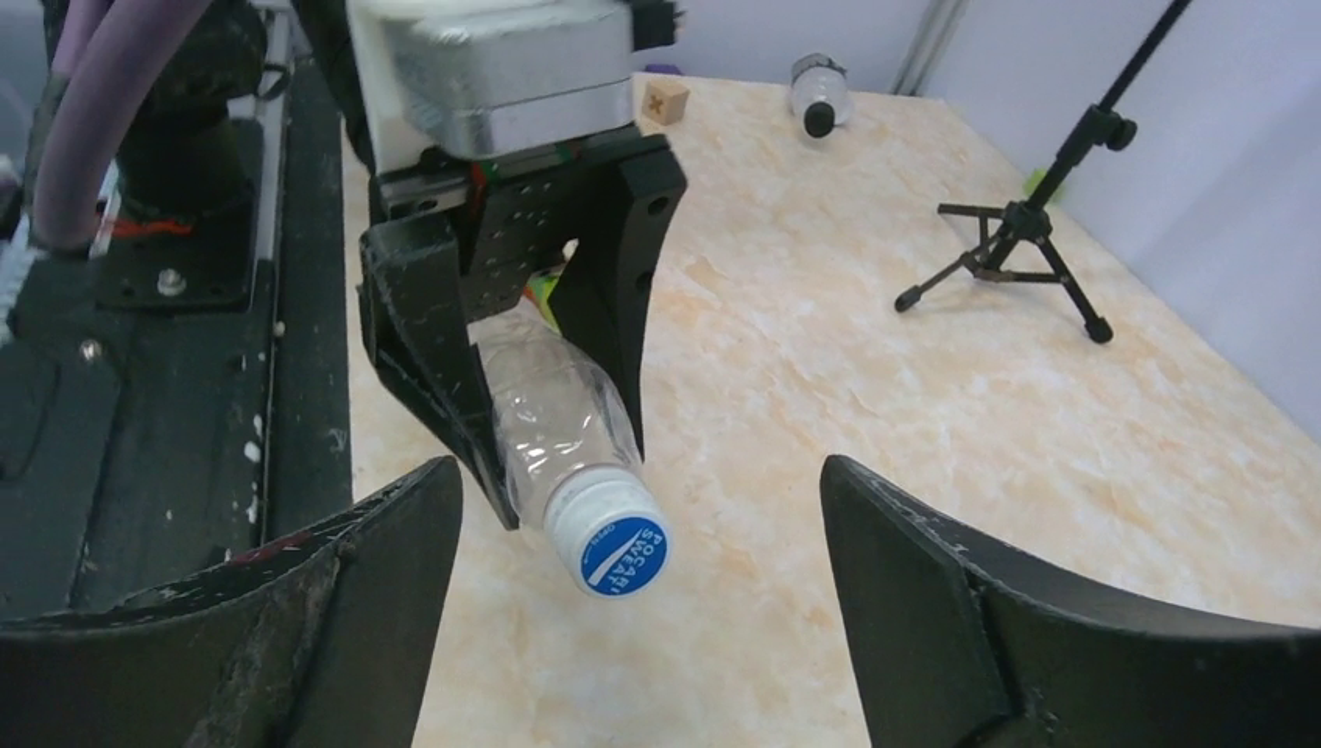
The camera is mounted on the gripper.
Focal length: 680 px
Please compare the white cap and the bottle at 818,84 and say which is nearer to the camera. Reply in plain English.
That's the white cap.

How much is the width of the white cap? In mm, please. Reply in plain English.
Somewhere near 28 mm.

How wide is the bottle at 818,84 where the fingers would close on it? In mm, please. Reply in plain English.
I'd estimate 59 mm.

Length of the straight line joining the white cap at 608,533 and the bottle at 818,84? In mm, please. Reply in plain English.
They're about 622 mm apart.

